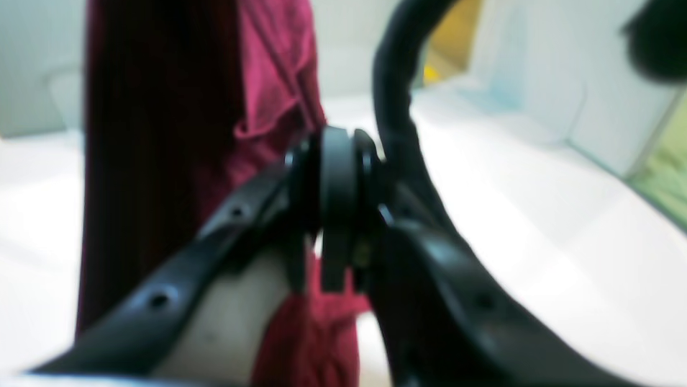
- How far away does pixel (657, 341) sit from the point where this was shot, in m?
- Around 0.362 m.
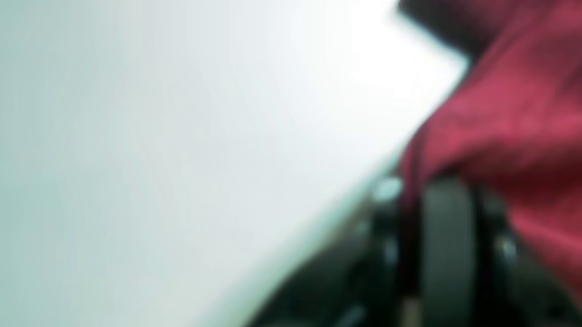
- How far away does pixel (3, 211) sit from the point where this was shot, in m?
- Around 0.173 m.
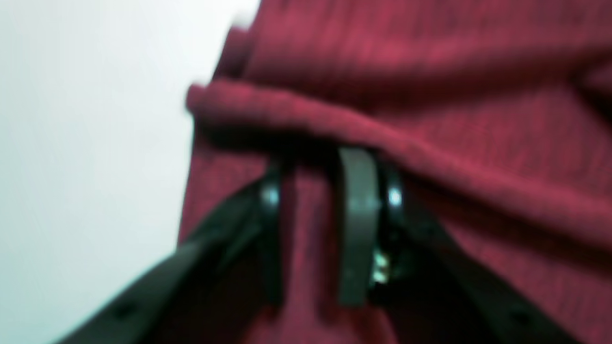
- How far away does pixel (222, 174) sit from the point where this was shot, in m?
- Around 0.110 m.
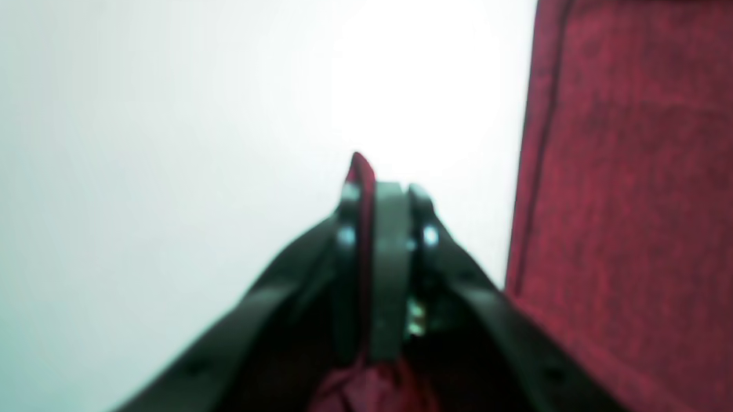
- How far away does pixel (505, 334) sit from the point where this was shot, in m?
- Around 0.069 m.
